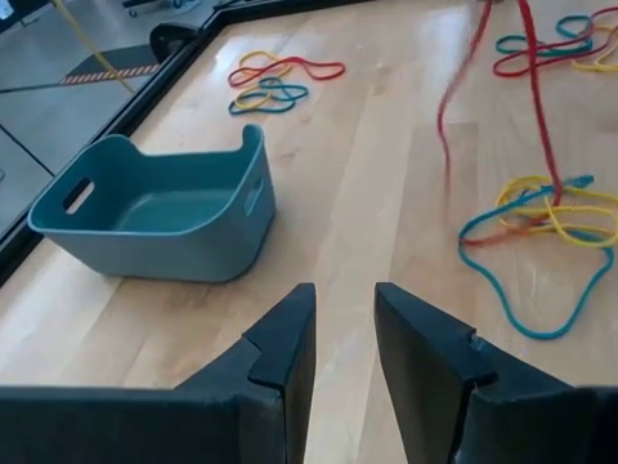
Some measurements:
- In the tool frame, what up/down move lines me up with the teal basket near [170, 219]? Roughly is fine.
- You'd move 4 cm down.
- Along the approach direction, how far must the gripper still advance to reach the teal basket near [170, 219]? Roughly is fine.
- 22 cm from the fingertips.
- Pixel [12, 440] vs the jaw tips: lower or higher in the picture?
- In the picture, pixel [12, 440] appears lower than the jaw tips.
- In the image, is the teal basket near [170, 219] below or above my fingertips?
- The teal basket near [170, 219] appears above the fingertips in the image.
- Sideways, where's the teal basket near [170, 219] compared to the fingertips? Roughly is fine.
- My estimate is 12 cm to the left.
